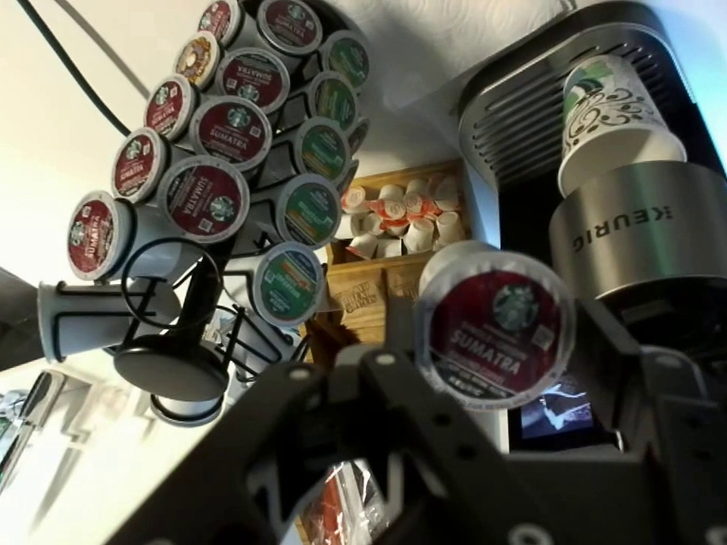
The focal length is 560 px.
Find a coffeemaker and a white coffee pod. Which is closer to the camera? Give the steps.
Coffeemaker: pixel (656, 228), depth ~ 30.5 cm
White coffee pod: pixel (499, 332), depth ~ 15.4 cm
Compare the depths: 15.4 < 30.5
Closer: white coffee pod
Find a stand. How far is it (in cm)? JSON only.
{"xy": [173, 368], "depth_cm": 31.5}
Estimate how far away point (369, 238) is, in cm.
61.8
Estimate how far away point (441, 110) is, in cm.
55.2
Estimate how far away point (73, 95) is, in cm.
58.1
